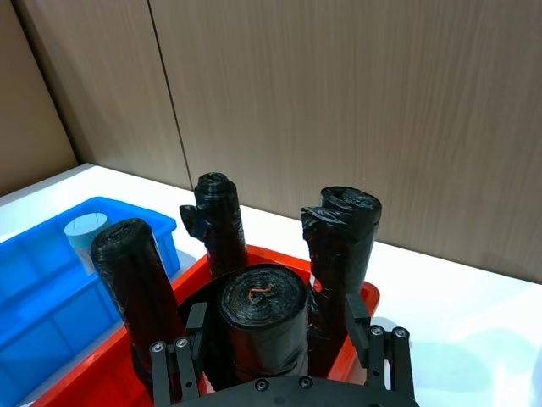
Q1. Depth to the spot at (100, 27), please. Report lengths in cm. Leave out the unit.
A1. 57.9

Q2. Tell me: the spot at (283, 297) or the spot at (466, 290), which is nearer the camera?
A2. spot at (283, 297)

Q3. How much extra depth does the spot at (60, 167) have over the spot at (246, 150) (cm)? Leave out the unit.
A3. 29.1

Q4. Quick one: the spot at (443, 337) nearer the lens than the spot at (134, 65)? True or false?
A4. True.

